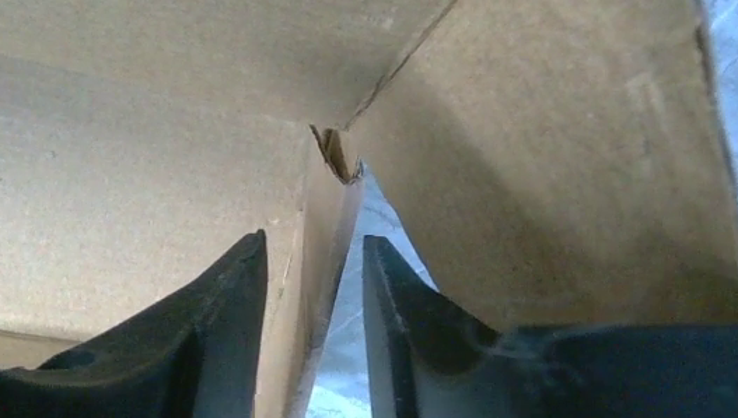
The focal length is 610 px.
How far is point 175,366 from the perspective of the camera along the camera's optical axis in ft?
0.231

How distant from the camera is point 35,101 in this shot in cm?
15.8

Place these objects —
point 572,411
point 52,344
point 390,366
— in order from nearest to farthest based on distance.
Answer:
point 572,411, point 390,366, point 52,344

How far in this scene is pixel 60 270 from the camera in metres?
0.182

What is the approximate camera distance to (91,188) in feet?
0.568

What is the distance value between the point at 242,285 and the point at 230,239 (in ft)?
0.237

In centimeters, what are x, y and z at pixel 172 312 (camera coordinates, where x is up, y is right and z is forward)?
(-1.6, -3.1, 9.4)

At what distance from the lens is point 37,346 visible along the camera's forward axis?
18.7 centimetres

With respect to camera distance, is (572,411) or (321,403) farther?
(321,403)

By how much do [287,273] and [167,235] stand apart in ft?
0.126

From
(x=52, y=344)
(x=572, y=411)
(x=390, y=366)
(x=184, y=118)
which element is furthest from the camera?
(x=52, y=344)

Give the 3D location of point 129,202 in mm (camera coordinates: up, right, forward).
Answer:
(2, -71, 177)

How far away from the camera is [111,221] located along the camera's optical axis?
7.04 inches

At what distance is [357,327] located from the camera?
7.61 inches

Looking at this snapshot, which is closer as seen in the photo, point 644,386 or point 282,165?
point 644,386

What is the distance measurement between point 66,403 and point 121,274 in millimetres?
153

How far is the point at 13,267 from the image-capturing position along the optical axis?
17.9 centimetres

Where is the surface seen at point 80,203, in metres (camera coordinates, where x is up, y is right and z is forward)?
(0.002, -0.085, 0.174)

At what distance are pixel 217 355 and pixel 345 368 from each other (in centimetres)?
11.4

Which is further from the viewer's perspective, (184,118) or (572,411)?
(184,118)

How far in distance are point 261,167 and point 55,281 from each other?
0.075m

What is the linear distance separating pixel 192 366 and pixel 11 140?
123 millimetres

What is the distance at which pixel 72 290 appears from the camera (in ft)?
0.608
